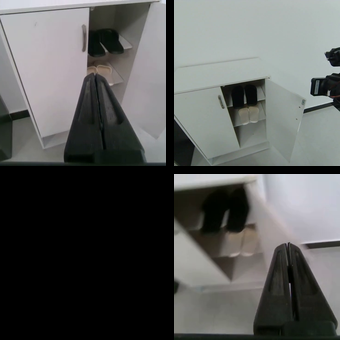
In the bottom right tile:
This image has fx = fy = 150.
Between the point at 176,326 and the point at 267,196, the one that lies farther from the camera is the point at 176,326.
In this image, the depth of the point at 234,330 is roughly forty-three inches.
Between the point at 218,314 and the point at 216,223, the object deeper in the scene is the point at 218,314.
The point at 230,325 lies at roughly forty-four inches from the camera.
